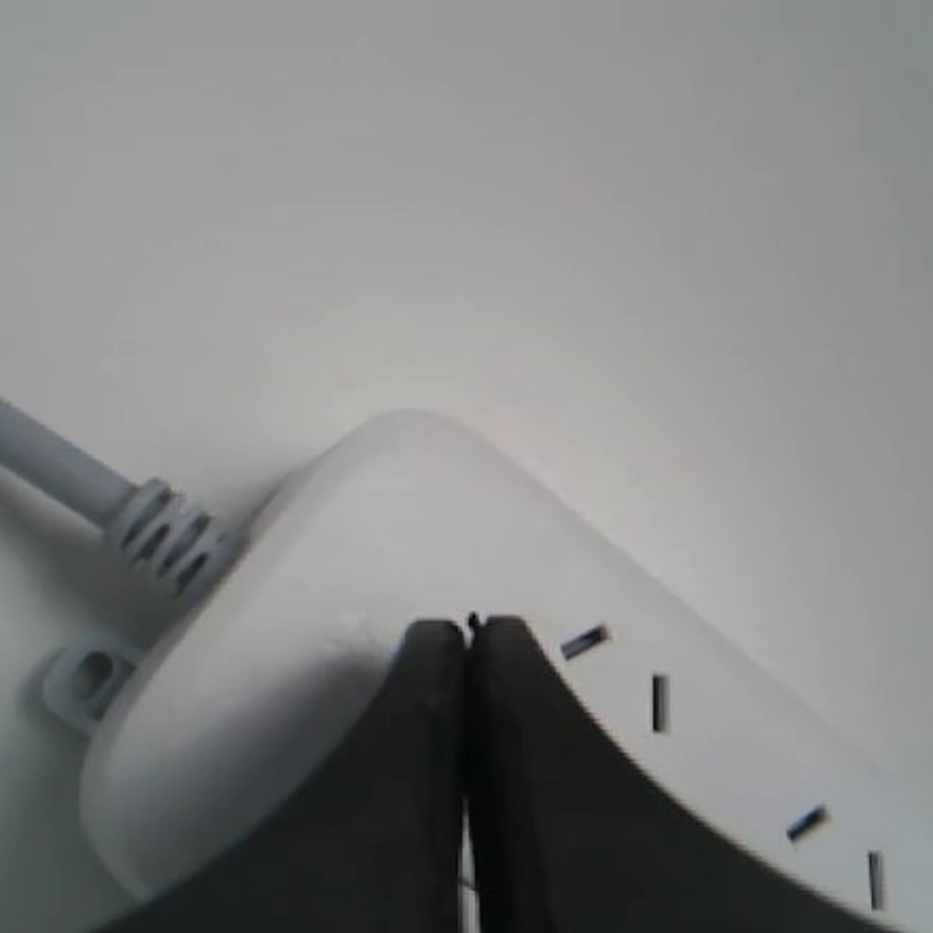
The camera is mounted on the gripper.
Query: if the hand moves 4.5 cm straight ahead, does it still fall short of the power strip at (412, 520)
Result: no
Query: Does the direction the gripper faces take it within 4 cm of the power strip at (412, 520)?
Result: yes
